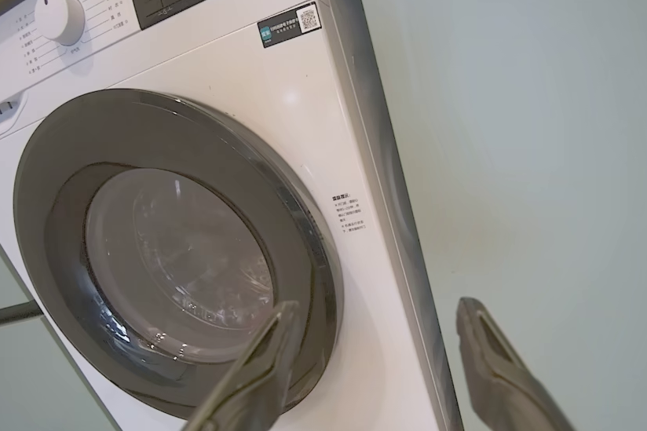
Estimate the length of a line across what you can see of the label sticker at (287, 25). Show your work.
Actual size ≈ 6.6 cm
Endpoints: (260, 35), (318, 14)
Size in pixels = √((318 − 260)² + (35 − 14)²) = 62 px
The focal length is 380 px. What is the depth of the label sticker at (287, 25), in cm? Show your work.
Distance from the camera = focal length × actual size / size in pixels = 380 × 6.6 / 62 = 40.5 cm
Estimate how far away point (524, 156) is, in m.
0.418
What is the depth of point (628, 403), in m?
0.524
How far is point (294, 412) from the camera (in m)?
0.613
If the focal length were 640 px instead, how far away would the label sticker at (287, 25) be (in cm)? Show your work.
Distance from the camera = focal length × actual size / size in pixels = 640 × 6.6 / 62 = 68.1 cm
